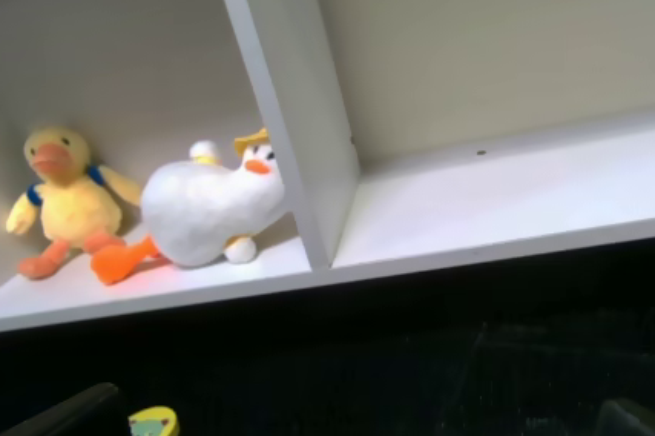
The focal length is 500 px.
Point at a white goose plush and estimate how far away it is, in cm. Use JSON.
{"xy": [204, 209], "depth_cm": 34.1}
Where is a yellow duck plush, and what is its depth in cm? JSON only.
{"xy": [60, 194], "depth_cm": 43.6}
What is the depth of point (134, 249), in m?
0.382
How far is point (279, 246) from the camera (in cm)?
36.4
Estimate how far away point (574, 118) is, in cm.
45.9
